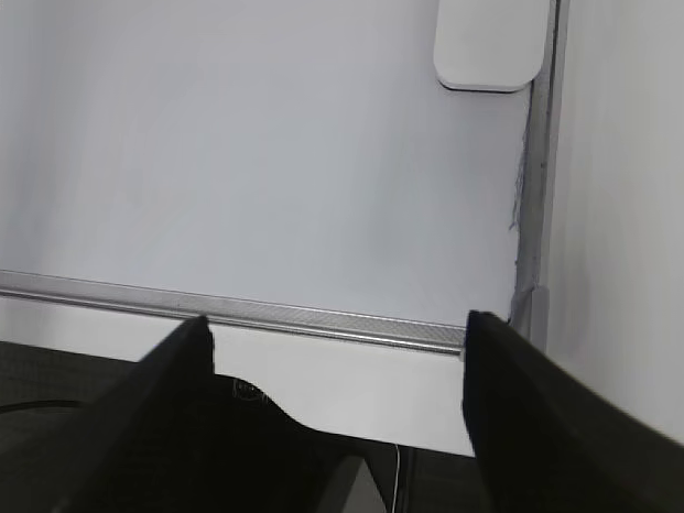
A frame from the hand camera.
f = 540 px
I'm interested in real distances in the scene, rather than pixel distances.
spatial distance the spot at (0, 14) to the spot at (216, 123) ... 20.1 centimeters
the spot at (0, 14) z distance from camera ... 40.8 centimeters
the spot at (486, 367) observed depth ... 10.6 centimeters
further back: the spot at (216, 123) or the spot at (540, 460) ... The spot at (216, 123)
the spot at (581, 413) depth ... 8.2 centimeters
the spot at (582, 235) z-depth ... 32.9 centimeters
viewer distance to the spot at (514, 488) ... 9.6 centimeters
